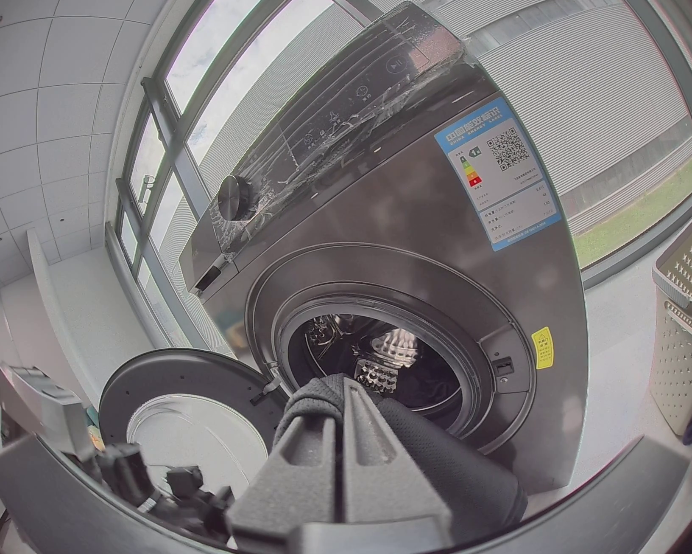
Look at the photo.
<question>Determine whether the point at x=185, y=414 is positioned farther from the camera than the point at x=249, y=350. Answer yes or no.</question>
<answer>no</answer>
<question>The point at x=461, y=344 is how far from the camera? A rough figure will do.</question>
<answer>Along the camera's viewing axis, the point at x=461, y=344 is 227 millimetres out.</answer>
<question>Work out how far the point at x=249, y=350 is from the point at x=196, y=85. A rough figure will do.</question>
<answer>Taking depth into account, the point at x=249, y=350 and the point at x=196, y=85 are 1893 millimetres apart.</answer>
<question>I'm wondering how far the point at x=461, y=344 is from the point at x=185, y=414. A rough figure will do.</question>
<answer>In the real scene, the point at x=185, y=414 and the point at x=461, y=344 are separated by 448 millimetres, point to point.</answer>
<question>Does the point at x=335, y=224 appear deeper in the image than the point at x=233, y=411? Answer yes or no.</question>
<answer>no</answer>
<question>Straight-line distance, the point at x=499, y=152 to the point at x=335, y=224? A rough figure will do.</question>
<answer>Between the point at x=499, y=152 and the point at x=335, y=224, the distance is 162 millimetres.</answer>
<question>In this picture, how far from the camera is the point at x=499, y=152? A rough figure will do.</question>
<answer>The camera is separated from the point at x=499, y=152 by 136 millimetres.</answer>
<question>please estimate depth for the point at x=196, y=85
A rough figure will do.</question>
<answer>Measured from the camera, the point at x=196, y=85 is 1045 millimetres away.</answer>
